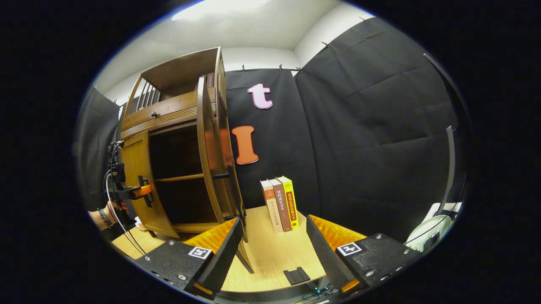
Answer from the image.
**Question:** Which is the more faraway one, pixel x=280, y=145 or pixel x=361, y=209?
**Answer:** pixel x=280, y=145

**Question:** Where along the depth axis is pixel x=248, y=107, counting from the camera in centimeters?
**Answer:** about 112.5 cm

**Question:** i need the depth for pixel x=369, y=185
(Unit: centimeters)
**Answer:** about 67.7 cm

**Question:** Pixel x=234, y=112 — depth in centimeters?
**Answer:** about 109.3 cm

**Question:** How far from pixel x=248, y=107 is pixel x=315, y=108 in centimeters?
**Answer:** about 61.2 cm

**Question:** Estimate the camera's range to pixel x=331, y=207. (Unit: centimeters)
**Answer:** about 102.7 cm

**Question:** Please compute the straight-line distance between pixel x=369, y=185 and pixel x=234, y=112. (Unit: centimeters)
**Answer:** about 120.7 cm

